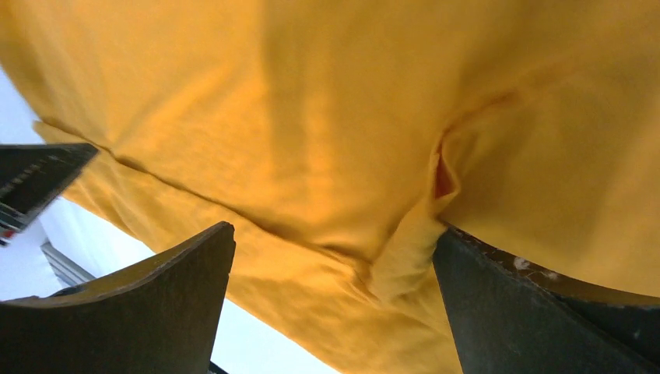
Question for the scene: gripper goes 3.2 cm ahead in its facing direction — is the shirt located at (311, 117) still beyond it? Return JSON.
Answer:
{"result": true}
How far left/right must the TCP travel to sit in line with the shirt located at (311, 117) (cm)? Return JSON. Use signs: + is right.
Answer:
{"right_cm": -1.0}
